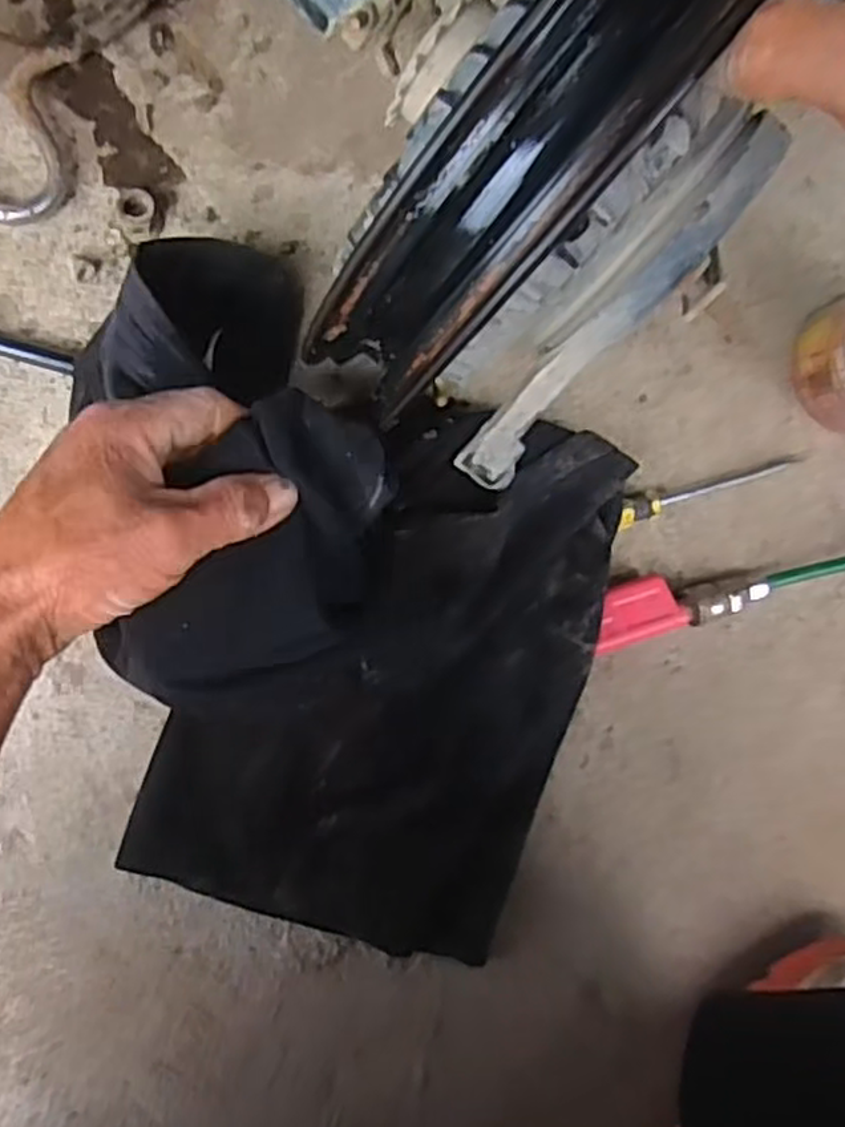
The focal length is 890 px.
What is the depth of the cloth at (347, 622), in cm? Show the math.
Edge pixels: (298, 289), (119, 870)
Physical span ≈ 29.5 cm
Apparent span = √((298 - 119)² + (870 - 289)²) = 608 px
Distance from the camera = focal length · physical span / apparent span = 890 · 29.5 / 608 = 43.2 cm
